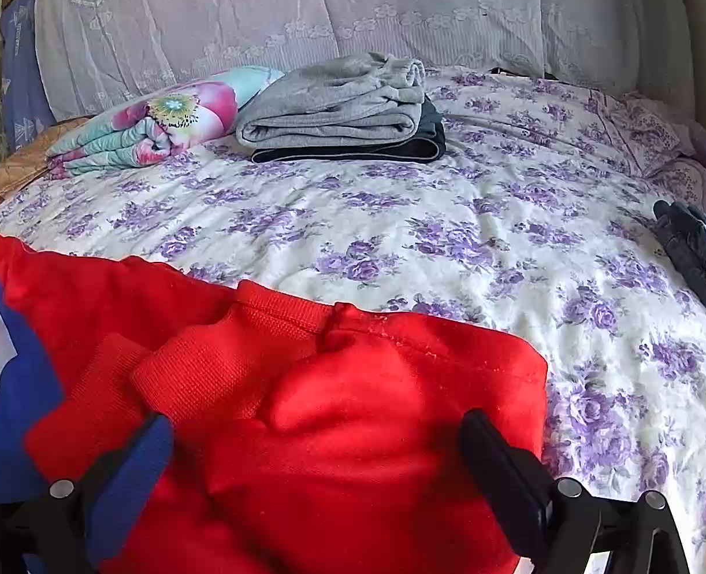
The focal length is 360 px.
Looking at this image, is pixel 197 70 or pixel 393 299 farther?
pixel 197 70

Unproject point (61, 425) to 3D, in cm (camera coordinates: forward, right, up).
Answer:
(10.3, -12.1, -5.6)

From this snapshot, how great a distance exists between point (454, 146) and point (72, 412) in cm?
56.6

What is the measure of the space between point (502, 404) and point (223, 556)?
0.334 ft

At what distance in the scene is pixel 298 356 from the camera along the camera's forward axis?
0.124 metres

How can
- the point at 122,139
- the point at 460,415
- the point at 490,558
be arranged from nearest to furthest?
the point at 490,558 < the point at 460,415 < the point at 122,139

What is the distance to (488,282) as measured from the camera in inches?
8.47

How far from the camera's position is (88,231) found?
29.2cm

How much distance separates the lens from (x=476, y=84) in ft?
1.927

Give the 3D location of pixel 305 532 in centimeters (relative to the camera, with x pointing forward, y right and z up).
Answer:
(8.0, -1.2, -6.7)

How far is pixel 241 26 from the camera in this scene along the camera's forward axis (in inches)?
26.55

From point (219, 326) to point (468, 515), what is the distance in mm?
116

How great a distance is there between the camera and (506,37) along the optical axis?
54.3 cm

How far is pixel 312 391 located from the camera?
4.17 inches

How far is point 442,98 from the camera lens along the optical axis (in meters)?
0.593

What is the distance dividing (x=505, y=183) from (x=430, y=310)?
26.1 centimetres

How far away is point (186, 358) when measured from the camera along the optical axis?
0.391 feet

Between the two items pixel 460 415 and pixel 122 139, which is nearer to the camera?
pixel 460 415

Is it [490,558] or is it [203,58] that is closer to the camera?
[490,558]

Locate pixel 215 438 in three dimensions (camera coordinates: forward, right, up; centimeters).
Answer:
(9.4, -4.1, -4.5)

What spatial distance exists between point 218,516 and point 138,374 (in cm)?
5.9

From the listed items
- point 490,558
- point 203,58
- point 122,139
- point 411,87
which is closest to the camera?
point 490,558

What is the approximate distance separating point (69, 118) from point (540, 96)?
4.450ft
